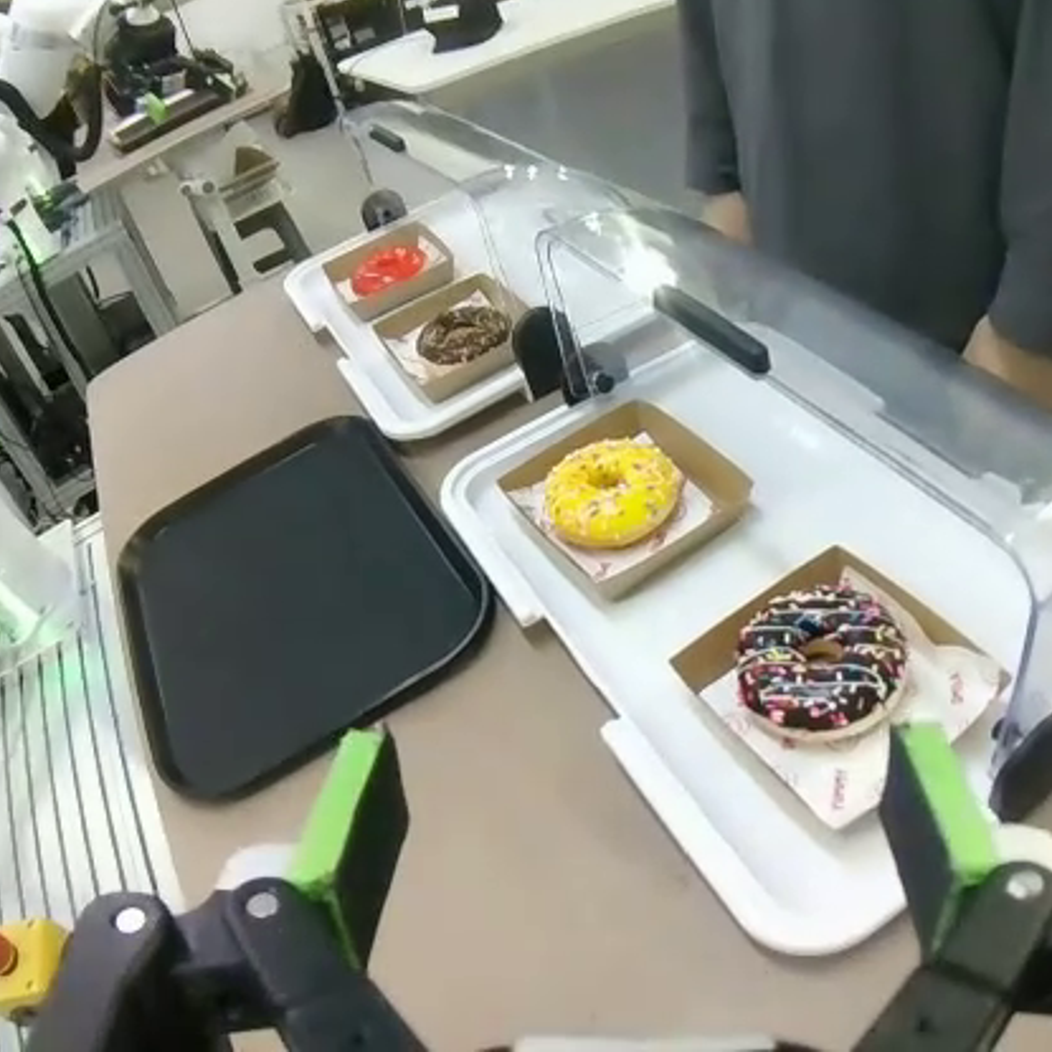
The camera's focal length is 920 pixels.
Prompt: After mirroring the image top-to-bottom, is the chocolate-iced donut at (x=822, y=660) on the left or right side?
a) right b) left
Response: a

Prompt: Suppose the robot wants the chocolate-iced donut dead centre in its view. Should it rotate the camera left or right?
a) left b) right
Response: b

Prompt: To move the white tray at (x=812, y=888) farther from the middle of the picture, which way would it have to go, right or left?
a) left b) right
Response: b

